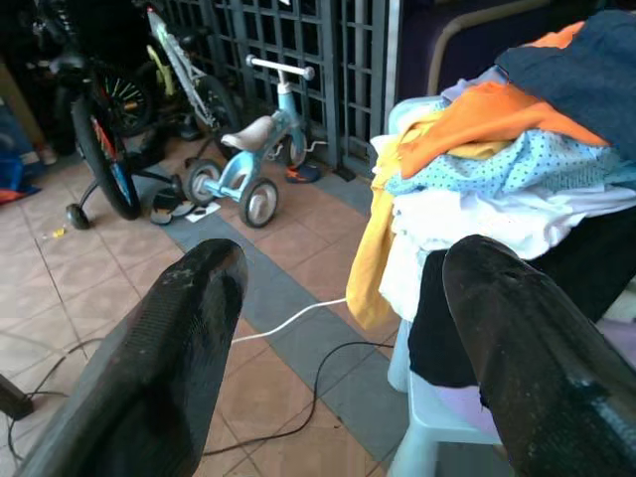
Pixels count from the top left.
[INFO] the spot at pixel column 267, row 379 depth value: 99.9 centimetres
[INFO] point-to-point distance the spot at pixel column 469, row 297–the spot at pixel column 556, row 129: 28.7 centimetres
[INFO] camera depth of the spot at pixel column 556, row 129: 31.2 centimetres
